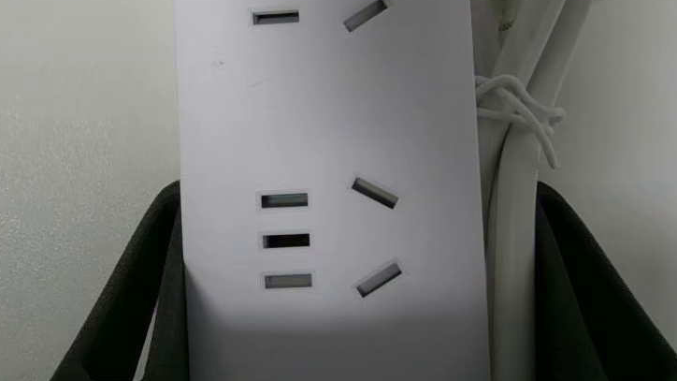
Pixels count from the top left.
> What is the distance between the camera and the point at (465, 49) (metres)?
0.103 metres.
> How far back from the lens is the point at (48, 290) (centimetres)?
12.6 centimetres.
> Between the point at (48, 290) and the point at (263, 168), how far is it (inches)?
2.4 inches.
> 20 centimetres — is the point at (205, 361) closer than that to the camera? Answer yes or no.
Yes.
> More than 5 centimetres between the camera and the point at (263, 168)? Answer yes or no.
Yes.
